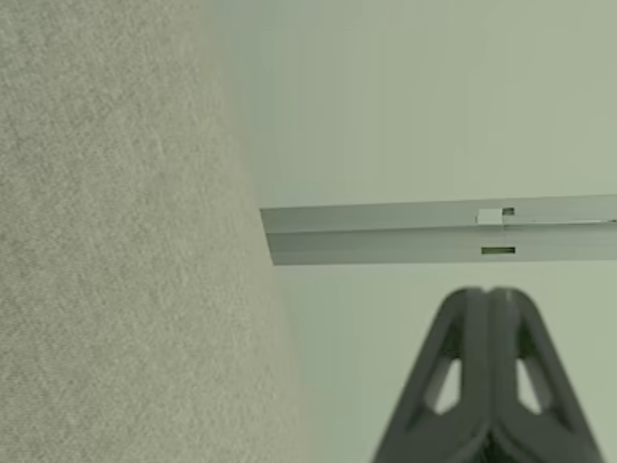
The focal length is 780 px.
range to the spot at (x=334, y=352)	0.873 m
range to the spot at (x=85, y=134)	0.269 m
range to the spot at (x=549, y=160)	0.691 m
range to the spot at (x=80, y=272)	0.261 m
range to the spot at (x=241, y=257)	0.404 m
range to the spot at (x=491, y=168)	0.714 m
